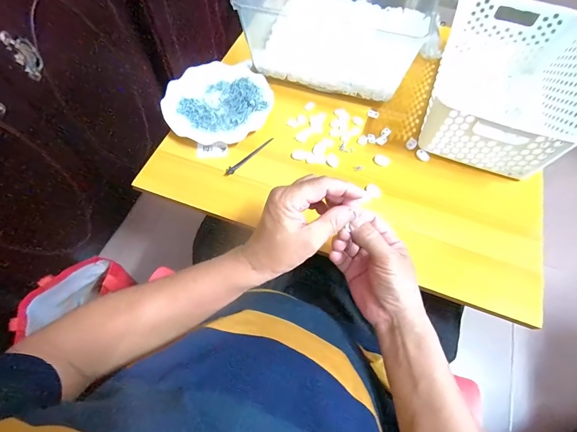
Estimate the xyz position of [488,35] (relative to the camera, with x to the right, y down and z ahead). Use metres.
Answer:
(0.374, -0.337, 0.588)

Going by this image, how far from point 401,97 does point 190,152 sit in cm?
39.4

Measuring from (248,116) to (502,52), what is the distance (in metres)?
0.501

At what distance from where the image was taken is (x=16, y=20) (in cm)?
54.9

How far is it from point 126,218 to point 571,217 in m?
1.891

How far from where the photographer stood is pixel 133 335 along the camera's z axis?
1.029ft

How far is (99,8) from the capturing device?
26.77 inches

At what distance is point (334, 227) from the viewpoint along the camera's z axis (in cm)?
31.5

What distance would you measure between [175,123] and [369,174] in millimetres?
330

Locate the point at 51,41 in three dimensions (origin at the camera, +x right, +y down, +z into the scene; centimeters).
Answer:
(-46.6, -34.4, 62.0)

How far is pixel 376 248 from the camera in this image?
0.323 metres

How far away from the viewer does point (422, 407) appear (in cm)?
30.0

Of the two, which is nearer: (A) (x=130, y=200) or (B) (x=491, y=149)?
(B) (x=491, y=149)

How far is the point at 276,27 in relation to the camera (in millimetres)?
628

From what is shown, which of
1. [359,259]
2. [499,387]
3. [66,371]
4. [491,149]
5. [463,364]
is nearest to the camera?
[66,371]

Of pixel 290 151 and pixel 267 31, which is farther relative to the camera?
pixel 267 31

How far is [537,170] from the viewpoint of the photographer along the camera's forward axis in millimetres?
469

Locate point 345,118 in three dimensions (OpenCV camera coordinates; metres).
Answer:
(0.099, -0.170, 0.552)

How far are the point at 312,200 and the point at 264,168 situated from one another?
8.34 inches

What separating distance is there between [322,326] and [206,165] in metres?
0.301

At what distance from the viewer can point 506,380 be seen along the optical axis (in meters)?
0.822

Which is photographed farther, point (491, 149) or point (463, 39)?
point (463, 39)

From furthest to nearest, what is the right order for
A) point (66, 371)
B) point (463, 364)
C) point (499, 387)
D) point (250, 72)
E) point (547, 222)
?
point (547, 222) → point (463, 364) → point (499, 387) → point (250, 72) → point (66, 371)
